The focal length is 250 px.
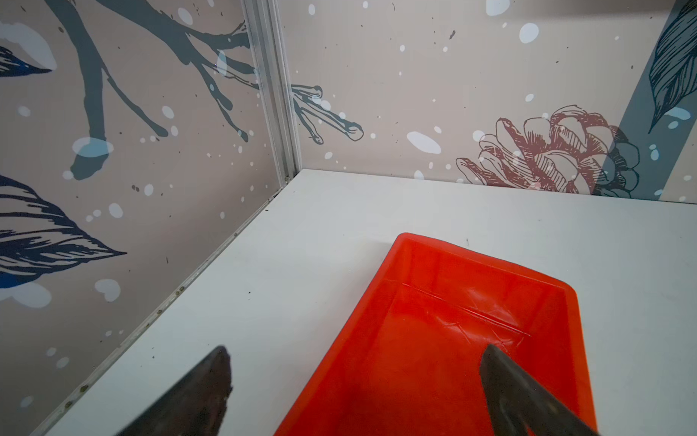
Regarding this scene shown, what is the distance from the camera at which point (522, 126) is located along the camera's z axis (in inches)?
15.88

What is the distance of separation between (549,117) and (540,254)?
9.03 inches

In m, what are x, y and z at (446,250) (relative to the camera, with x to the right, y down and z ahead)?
(0.085, 0.026, 0.218)

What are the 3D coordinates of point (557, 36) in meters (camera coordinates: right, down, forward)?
(0.289, -0.235, 0.339)

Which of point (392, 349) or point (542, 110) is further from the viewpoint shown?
point (542, 110)

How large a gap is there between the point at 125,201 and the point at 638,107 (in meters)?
0.672

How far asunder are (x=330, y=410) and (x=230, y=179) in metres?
0.355

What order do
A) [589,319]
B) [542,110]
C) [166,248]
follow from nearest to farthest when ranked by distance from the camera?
[589,319] < [166,248] < [542,110]

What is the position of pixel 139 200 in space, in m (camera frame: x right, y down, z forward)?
(-0.235, -0.019, 0.290)

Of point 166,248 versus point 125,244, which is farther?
point 166,248

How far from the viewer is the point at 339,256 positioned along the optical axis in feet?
1.010

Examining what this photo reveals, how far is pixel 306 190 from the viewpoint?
44.0 cm

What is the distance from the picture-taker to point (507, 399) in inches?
3.11

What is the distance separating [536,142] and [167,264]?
571 mm

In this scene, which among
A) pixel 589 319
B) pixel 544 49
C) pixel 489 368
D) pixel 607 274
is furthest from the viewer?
pixel 544 49

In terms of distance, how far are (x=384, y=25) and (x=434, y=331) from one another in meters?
0.406

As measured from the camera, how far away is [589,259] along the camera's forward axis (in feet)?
0.922

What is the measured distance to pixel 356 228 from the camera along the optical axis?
0.349m

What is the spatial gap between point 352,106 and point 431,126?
146 millimetres

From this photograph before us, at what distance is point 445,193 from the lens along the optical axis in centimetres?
40.7

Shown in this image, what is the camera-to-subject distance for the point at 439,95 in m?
0.414

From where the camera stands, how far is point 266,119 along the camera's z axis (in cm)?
47.9

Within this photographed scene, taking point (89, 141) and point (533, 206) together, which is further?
point (533, 206)
